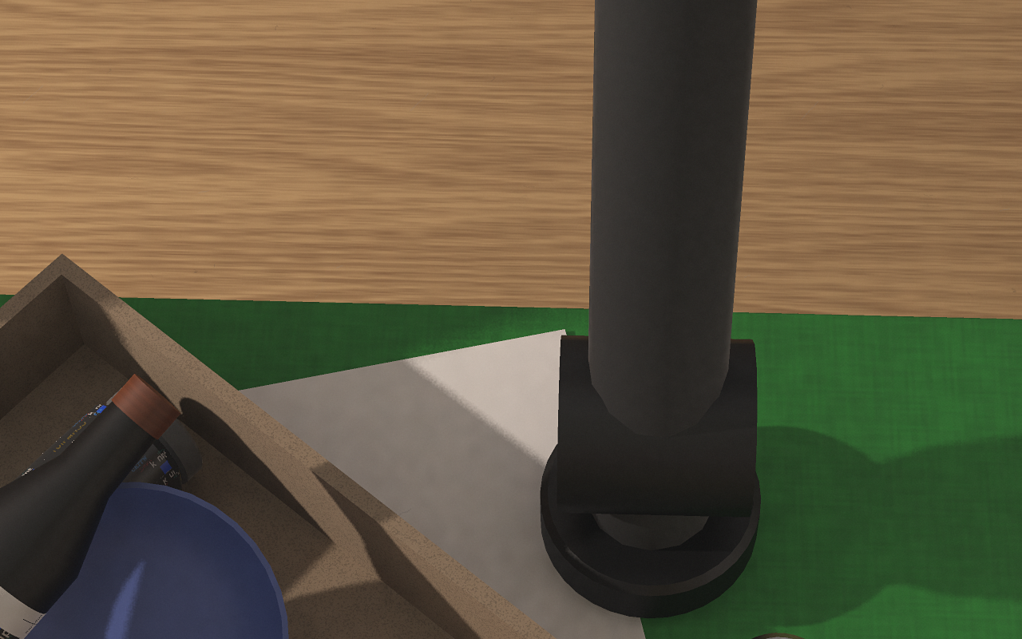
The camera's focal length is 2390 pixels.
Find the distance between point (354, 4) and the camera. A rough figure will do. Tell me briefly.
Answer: 7 feet from the camera.
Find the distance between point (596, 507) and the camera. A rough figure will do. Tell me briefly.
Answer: 4 feet from the camera.
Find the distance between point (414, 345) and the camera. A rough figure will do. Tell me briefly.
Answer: 4 feet from the camera.
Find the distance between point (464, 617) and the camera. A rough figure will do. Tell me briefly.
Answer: 4 feet from the camera.
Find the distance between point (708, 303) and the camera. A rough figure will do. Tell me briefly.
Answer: 4 feet from the camera.
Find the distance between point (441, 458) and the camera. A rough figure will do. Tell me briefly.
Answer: 4 feet from the camera.
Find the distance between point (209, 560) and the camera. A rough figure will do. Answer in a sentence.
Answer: That's 4 feet.
